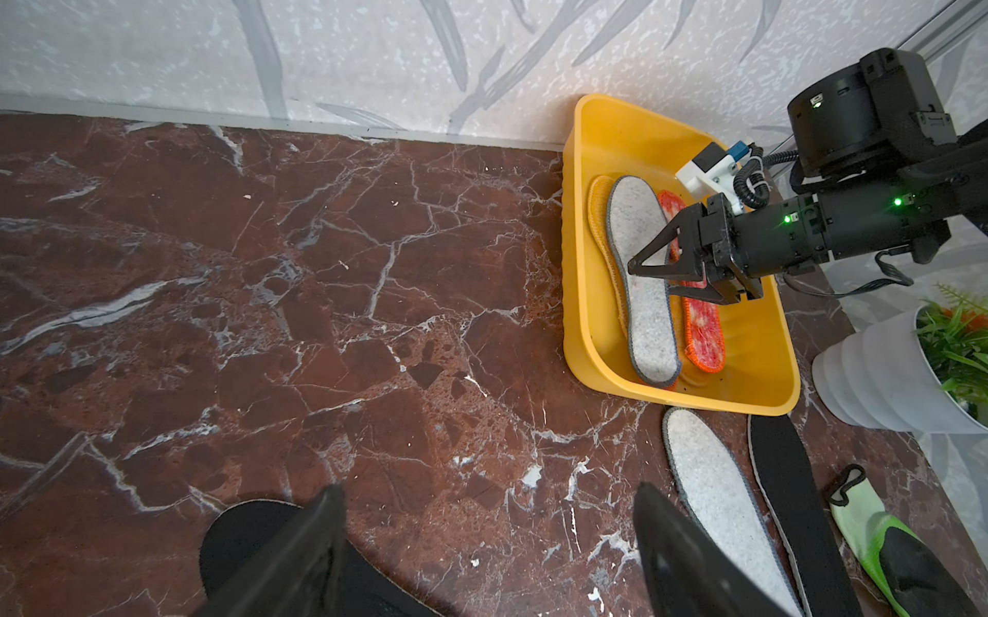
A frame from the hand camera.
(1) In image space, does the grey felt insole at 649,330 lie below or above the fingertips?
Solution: above
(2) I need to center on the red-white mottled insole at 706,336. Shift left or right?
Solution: right
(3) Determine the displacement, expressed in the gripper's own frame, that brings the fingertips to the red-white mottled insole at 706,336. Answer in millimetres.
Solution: right 248, down 121, forward 280
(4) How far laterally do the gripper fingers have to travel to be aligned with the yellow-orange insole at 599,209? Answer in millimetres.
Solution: right 131
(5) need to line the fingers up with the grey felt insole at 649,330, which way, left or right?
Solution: right
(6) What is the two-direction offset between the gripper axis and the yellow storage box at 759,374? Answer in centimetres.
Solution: right 29.5, down 14.7
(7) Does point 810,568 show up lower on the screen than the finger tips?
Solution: yes
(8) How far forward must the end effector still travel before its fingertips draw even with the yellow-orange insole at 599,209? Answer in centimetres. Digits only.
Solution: 36.4
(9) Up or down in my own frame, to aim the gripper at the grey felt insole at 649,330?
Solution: down
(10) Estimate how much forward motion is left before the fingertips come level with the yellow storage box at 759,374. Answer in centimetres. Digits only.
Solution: 24.7
